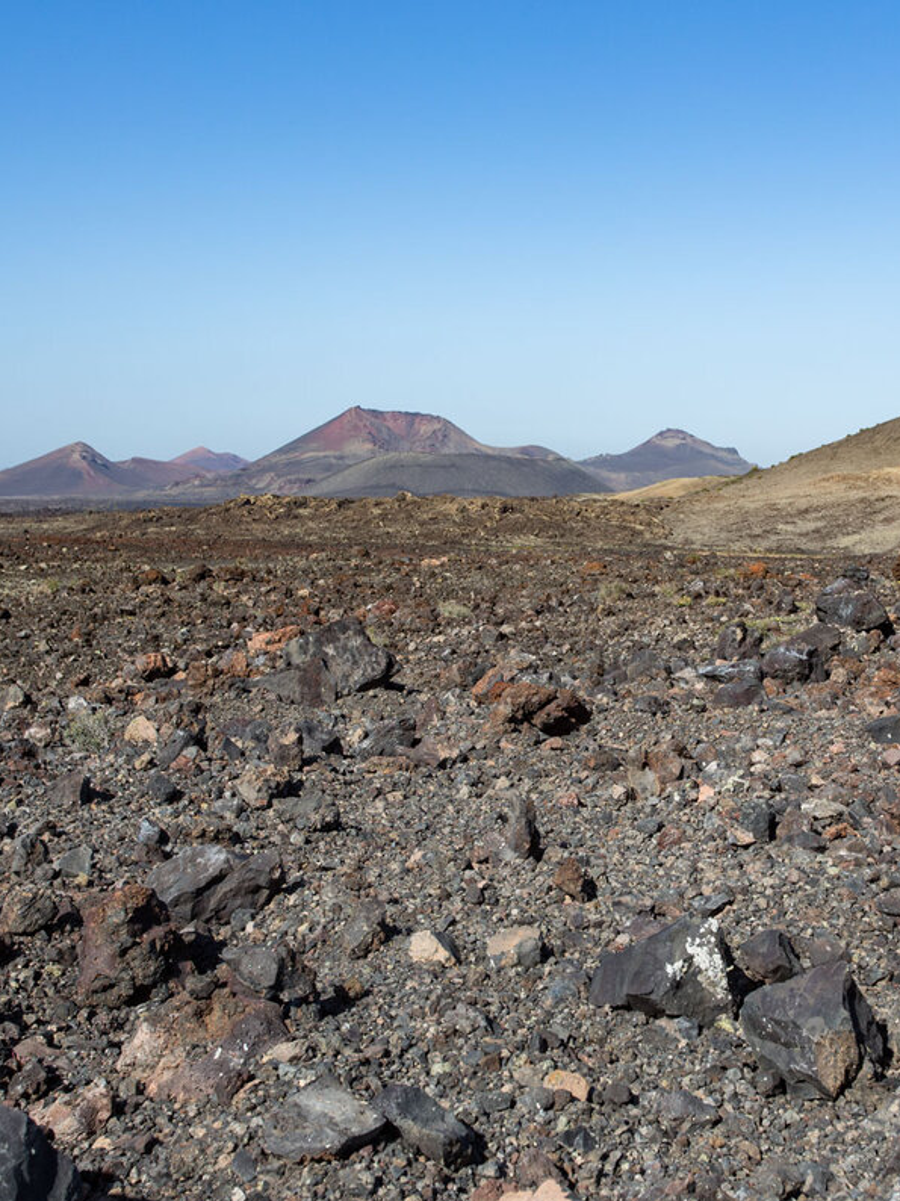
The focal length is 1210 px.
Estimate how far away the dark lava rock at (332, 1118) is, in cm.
373.6
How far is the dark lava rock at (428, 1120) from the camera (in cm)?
372.9
